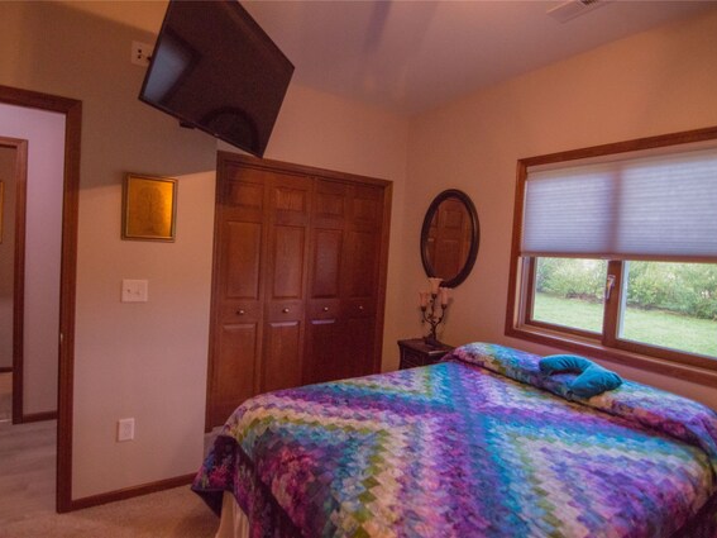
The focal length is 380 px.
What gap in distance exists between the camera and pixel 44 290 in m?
2.85

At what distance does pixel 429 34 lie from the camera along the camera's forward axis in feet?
7.17

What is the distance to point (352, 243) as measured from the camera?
11.0 feet

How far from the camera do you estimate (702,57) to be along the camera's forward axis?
1.91 metres

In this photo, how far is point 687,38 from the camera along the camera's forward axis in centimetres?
195

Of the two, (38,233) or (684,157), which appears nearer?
(684,157)

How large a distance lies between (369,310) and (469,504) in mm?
2458

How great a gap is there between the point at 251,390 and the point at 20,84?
2.29 meters

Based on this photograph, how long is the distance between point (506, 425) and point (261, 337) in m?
1.92

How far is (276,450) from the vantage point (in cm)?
133

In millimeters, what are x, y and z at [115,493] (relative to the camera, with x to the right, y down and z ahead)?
(-1312, 1207, 1998)

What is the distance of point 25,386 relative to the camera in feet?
9.06

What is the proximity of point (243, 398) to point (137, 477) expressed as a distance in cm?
92

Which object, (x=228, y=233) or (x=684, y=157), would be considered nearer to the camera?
(x=684, y=157)

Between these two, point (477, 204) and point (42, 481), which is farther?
point (477, 204)

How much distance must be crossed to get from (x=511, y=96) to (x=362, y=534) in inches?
109

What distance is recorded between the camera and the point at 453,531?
0.96 meters

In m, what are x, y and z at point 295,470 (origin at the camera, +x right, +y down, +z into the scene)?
(-0.21, 0.65, 1.22)

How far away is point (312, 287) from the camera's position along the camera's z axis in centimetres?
316

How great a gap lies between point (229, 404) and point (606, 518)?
2.46 meters

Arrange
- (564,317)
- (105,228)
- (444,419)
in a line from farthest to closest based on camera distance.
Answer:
1. (564,317)
2. (105,228)
3. (444,419)

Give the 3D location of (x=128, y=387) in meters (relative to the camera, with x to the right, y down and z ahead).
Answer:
(-1.25, 0.65, 2.01)

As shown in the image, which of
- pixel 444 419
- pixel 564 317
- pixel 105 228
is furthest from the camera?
pixel 564 317
